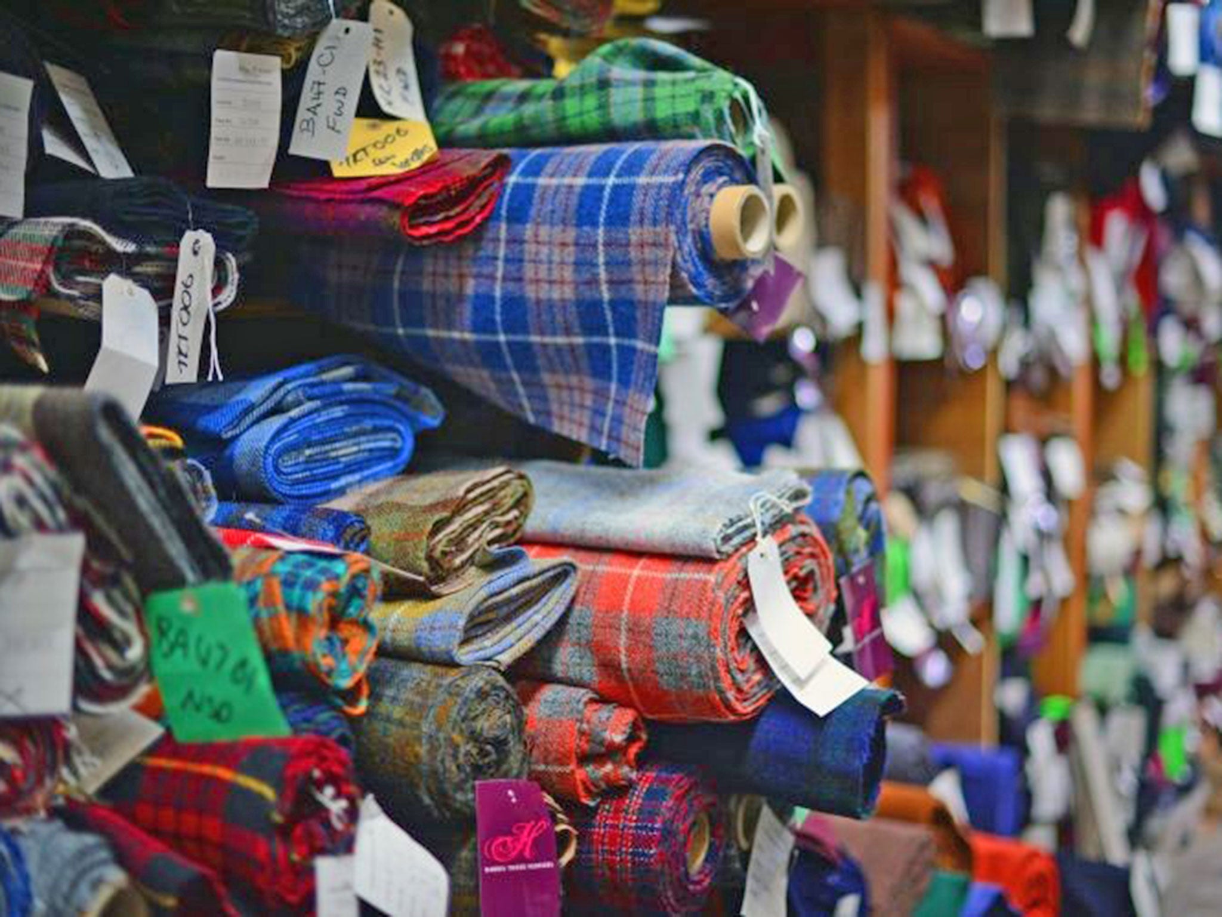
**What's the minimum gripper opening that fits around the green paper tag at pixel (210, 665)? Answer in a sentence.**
The estimated width of the green paper tag at pixel (210, 665) is 0.07 m.

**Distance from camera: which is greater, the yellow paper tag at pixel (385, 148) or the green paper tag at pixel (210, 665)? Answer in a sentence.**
Of the yellow paper tag at pixel (385, 148) and the green paper tag at pixel (210, 665), the more remote from the camera is the yellow paper tag.

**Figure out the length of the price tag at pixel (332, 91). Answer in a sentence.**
From one end to the other, the price tag at pixel (332, 91) is roughly 0.11 m.

